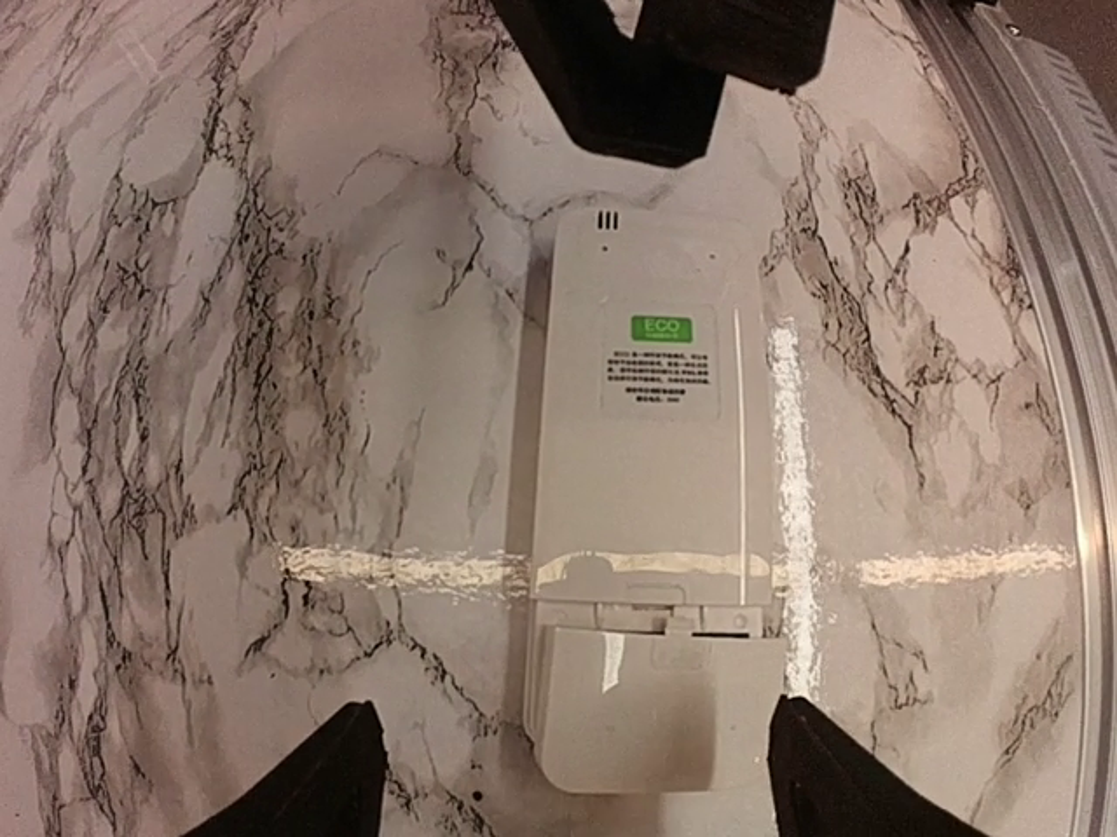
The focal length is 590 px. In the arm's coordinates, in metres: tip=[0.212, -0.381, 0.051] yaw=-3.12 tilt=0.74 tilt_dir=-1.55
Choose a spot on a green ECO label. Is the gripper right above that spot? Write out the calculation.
Green ECO label: pixel (650, 330)
Spot straight below the gripper: (576, 717)
Gap right in the image ≈ 0.019 m
Gap up in the image ≈ 0.088 m
Image right, in the arm's axes = (cos(yaw), sin(yaw)) = (cos(-3.12), sin(-3.12)) = (-1.000, -0.022)
Image up, in the arm's axes = (-sin(yaw), cos(yaw)) = (0.022, -1.000)
Move = gap right * image right + gap up * image up = 0.019 * (-1.000, -0.022) + 0.088 * (0.022, -1.000) = (-0.017, -0.088) m
Target = tip + move = (0.212, -0.381) + (-0.017, -0.088) = (0.195, -0.469) m
Length of the move = sqrt((-0.017)^2 + (-0.088)^2) = 0.090 m
Lined up (within 0.02 m)? 0.090 >= 0.02, so no
